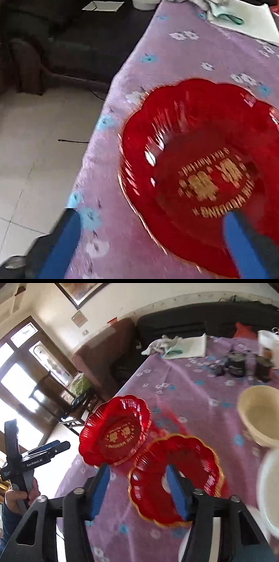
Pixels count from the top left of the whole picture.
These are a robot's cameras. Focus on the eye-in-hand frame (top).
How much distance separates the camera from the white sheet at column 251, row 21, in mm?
486 millimeters
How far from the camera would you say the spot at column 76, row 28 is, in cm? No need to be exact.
103 centimeters
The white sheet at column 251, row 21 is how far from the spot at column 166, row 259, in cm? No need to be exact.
53 centimeters
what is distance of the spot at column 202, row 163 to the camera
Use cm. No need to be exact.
25 centimeters
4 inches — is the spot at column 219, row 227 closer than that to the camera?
no
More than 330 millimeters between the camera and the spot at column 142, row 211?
no
